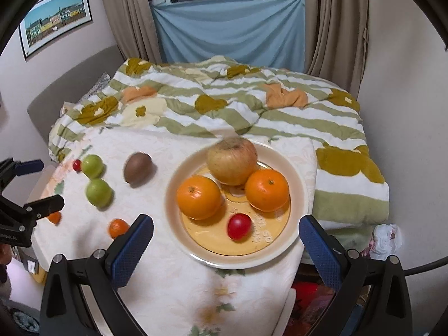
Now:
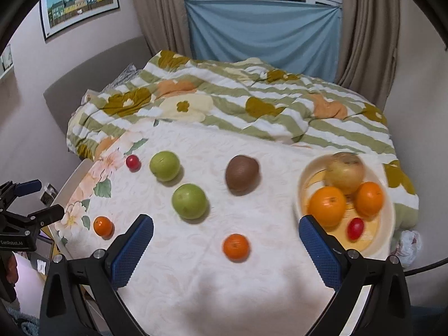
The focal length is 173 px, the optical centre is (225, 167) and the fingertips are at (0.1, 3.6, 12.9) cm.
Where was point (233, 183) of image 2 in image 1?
[127, 177]
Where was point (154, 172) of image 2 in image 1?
[83, 171]
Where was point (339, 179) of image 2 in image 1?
[212, 167]
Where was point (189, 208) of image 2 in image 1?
[92, 197]
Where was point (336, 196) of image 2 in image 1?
[197, 186]
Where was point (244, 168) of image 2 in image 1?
[136, 164]
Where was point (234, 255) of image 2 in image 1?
[113, 235]
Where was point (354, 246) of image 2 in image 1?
[239, 247]
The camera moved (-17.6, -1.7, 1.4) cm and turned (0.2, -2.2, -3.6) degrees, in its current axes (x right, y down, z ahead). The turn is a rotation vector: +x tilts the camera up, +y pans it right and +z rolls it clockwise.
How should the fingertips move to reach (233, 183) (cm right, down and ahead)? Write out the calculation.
Match in image 1: (127, 177)
Lens distortion: too large to triangulate
Estimated depth ≈ 26.1 cm
Right of the camera = (x - centre x) × depth / focal length = (233 - 225) × 26.1 / 173 = 1.2 cm
Down from the camera = (y - centre y) × depth / focal length = (183 - 167) × 26.1 / 173 = 2.4 cm
Offset = (right, down, depth) - fingertips = (1.2, 2.4, 26.1) - (0.1, 3.6, 12.9) = (1.1, -1.2, 13.2) cm
If I closed now, would that point be between the fingertips? no
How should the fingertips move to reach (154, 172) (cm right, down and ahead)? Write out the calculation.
Match in image 1: (83, 171)
Lens distortion: too large to triangulate
Estimated depth ≈ 27.9 cm
Right of the camera ≈ -12.1 cm
Down from the camera ≈ 0.7 cm
Offset = (right, down, depth) - fingertips = (-12.1, 0.7, 27.9) - (0.1, 3.6, 12.9) = (-12.2, -2.9, 15.0) cm
If I closed now, would that point be between the fingertips? no
